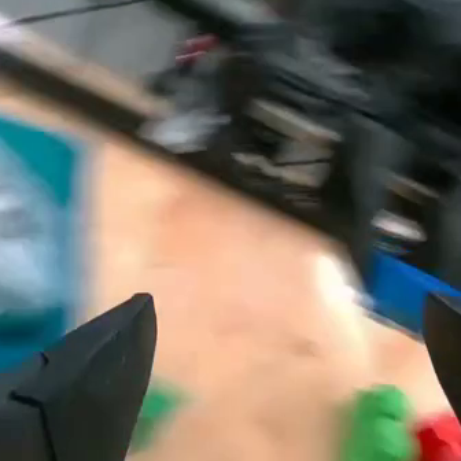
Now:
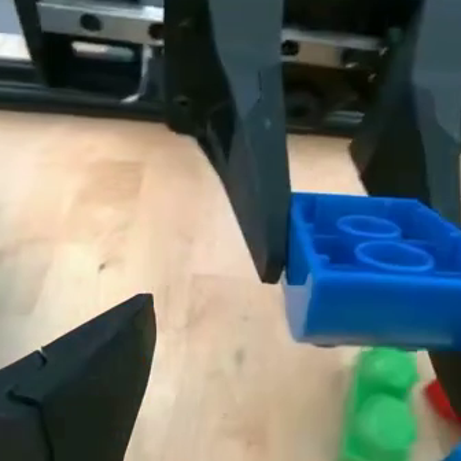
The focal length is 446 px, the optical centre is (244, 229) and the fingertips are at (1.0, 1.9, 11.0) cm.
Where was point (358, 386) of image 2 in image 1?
[363, 414]
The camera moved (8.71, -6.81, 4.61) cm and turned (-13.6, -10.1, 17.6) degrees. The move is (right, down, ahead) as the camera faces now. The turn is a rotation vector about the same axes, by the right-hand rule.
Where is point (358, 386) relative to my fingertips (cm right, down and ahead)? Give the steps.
In image 1: (363, 414)
Lens distortion: small
With the camera's turn undone = (363, 414) rotated by (13.6, 10.1, -17.6) degrees = (478, 253)
Disparity in y = 253 - 386 = -133 px
Pixels from centre = 253 - 229 = 24 px
Depth = (focal length · move down - pixels from centre · move ahead) / disparity = (446 · (-6.81) - 24 · 4.61) / (-133) = (-3037.26 - 110.64) / (-133) = -3147.9 / (-133) = 23.7 cm
Right of the camera = (x - centre x) · depth / focal length = (358 - 244) · 23.7 / 446 = 6.1 cm
Down from the camera = (y - centre y) · depth / focal length = (386 - 229) · 23.7 / 446 = 8.3 cm
From the fingertips = (right, down, depth) - fingertips = (6.1, 8.3, 23.7) - (1.0, 1.9, 11.0) = (5.1, 6.4, 12.7) cm
If I closed now, would that point be between the fingertips? no
